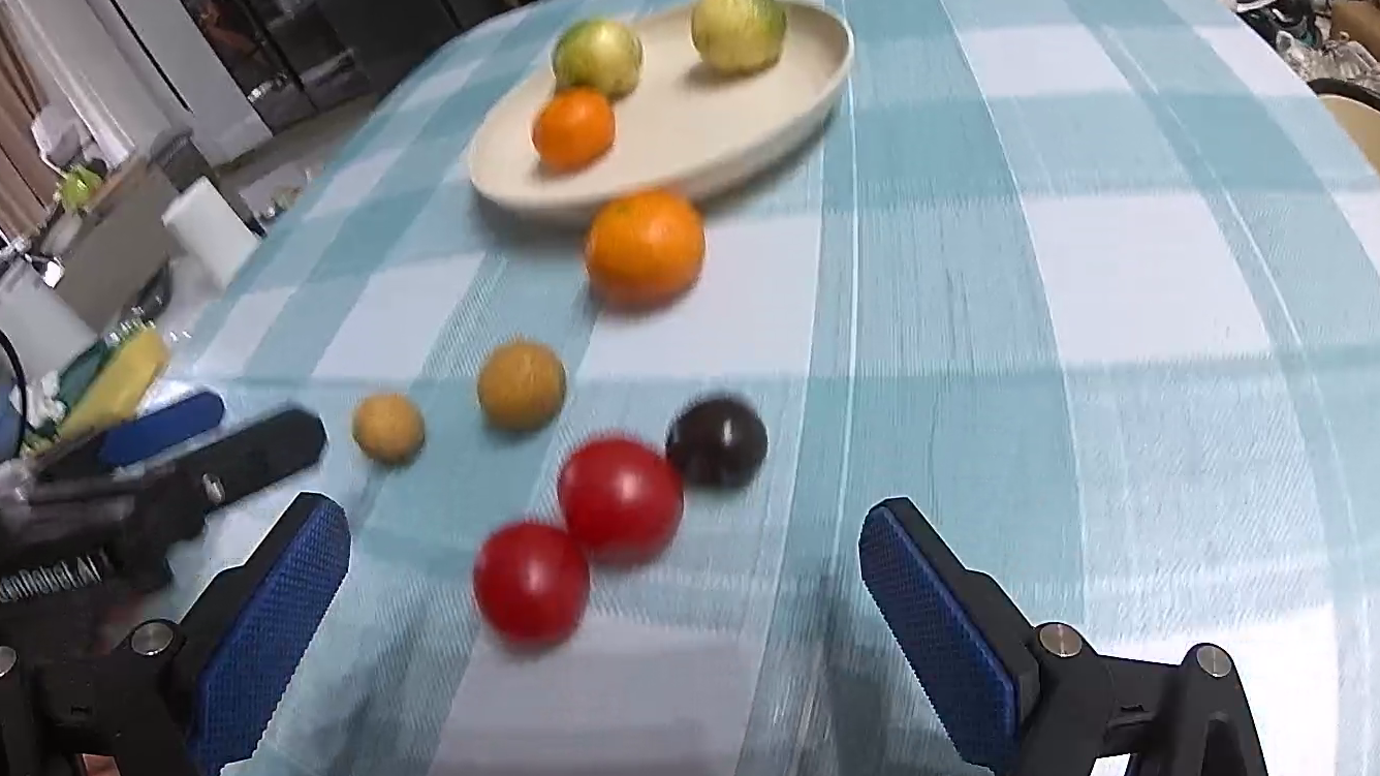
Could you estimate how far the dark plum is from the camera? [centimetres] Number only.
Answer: 15.0
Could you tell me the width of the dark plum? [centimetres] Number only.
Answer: 2.5
